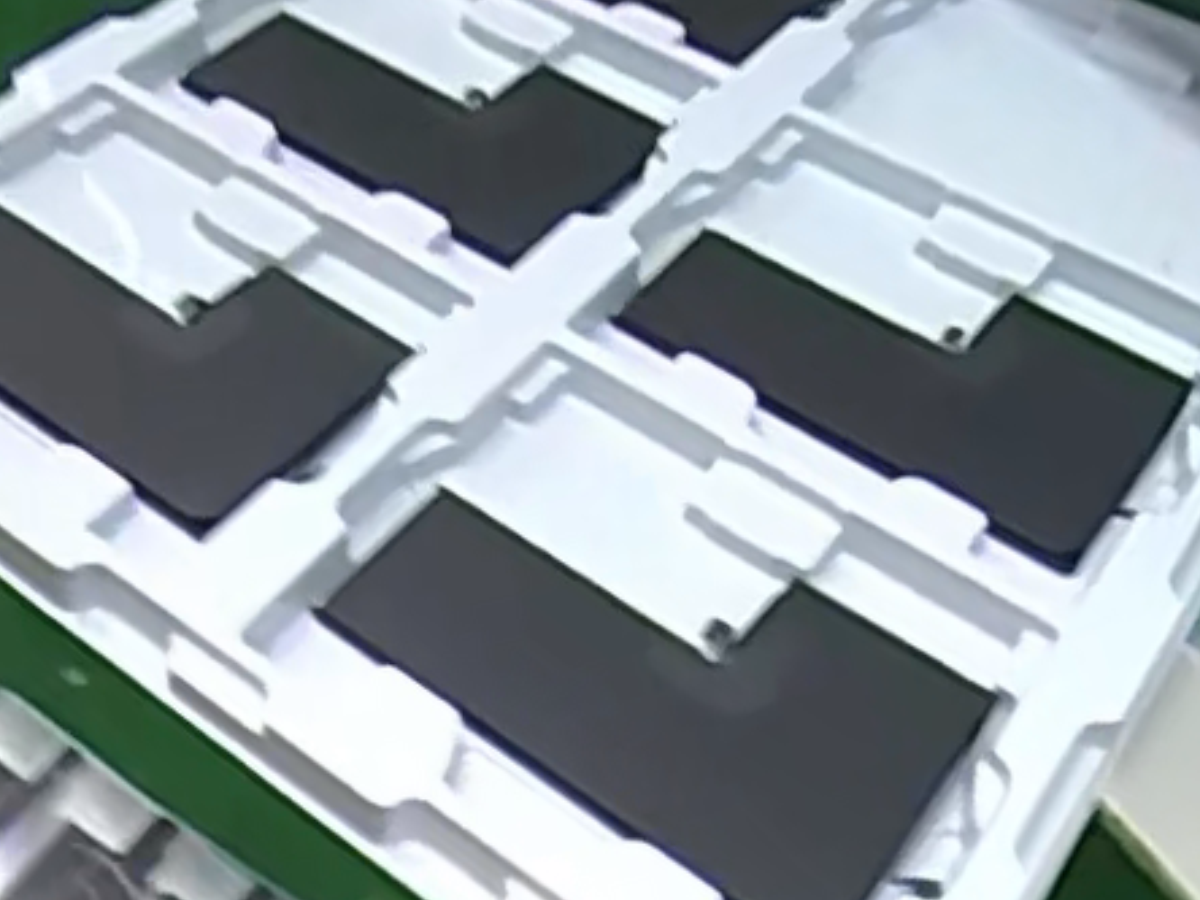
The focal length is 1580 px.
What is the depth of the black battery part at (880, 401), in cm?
34.7
